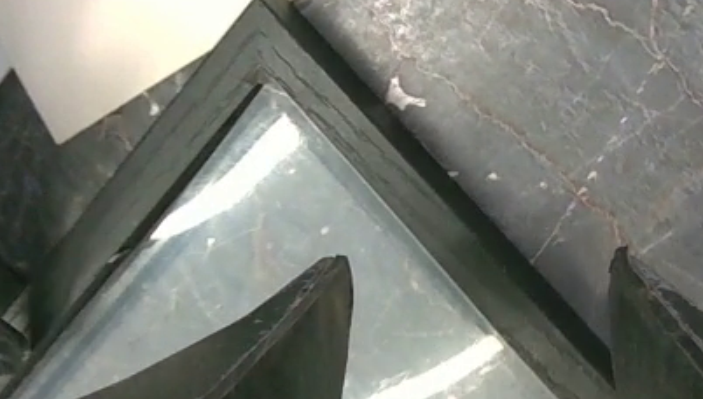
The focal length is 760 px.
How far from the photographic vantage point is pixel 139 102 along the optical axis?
0.229m

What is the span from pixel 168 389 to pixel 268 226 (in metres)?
0.132

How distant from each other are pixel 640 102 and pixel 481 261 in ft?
0.178

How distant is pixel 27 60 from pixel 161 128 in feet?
0.171

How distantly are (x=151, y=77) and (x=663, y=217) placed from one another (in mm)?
145

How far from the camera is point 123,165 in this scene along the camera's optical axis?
232 millimetres

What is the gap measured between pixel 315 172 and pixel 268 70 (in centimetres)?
3.1

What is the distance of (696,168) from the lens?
165 millimetres

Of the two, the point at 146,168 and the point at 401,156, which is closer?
the point at 401,156

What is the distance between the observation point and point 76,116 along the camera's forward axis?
0.238m

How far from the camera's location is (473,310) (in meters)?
0.195

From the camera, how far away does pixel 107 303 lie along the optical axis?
0.248 m

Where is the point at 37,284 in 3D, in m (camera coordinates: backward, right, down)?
(-0.253, -0.094, 0.026)

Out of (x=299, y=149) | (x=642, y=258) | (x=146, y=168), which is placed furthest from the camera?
(x=146, y=168)

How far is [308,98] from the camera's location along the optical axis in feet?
0.626

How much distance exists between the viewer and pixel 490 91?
183 mm

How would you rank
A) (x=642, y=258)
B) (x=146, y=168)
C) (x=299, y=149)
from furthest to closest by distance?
(x=146, y=168) → (x=299, y=149) → (x=642, y=258)

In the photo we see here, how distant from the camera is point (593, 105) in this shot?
17.2cm

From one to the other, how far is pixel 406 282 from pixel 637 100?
0.077 m

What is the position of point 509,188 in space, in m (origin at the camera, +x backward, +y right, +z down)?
(-0.185, 0.040, -0.003)

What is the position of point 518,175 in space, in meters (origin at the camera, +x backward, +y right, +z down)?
(-0.184, 0.042, -0.006)

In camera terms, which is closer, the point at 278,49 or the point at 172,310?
the point at 278,49
